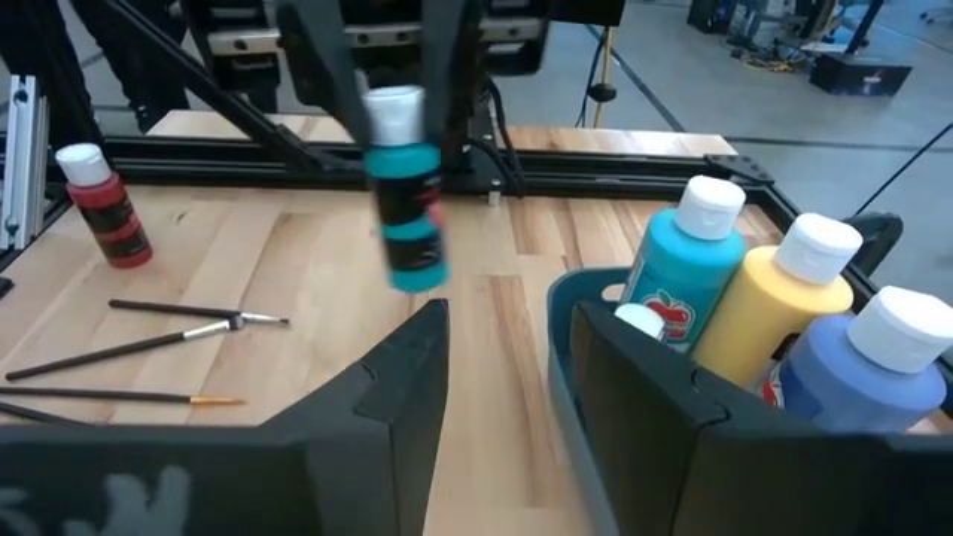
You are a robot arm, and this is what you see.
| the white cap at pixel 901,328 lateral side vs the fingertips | right |
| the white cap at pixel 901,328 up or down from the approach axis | down |
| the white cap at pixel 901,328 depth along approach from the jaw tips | 6.0 cm |
